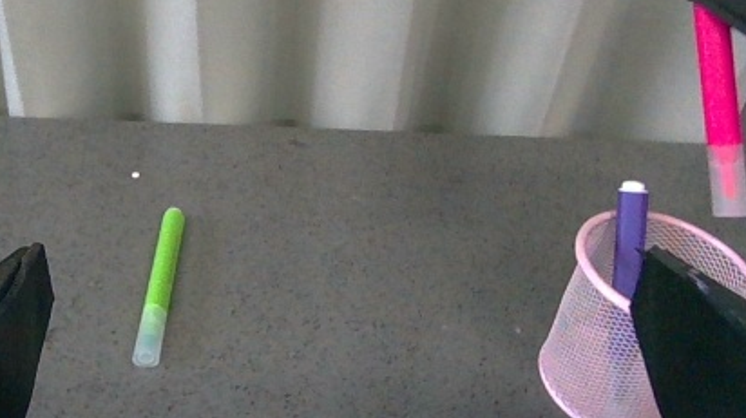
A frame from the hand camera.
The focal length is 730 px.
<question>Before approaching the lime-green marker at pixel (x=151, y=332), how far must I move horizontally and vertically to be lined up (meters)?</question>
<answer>Go 0.081 metres to the left and 0.261 metres down.</answer>
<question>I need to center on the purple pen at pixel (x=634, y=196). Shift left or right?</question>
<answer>It's right for the purple pen at pixel (x=634, y=196).</answer>
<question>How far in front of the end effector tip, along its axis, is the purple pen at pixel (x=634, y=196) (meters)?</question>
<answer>Looks like 0.247 metres.</answer>
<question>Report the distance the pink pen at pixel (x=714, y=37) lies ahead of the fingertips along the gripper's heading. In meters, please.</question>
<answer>Looks like 0.195 metres.</answer>
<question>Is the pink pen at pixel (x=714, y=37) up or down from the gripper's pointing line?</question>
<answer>To aim directly at the pink pen at pixel (x=714, y=37), the end effector must shift, in its own frame, down.</answer>
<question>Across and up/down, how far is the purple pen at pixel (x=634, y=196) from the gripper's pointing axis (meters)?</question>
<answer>The sideways and vertical offset from the gripper's axis to the purple pen at pixel (x=634, y=196) is 0.194 metres to the right and 0.164 metres down.</answer>
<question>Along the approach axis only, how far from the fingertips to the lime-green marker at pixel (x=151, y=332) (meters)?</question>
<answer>0.241 metres more.</answer>
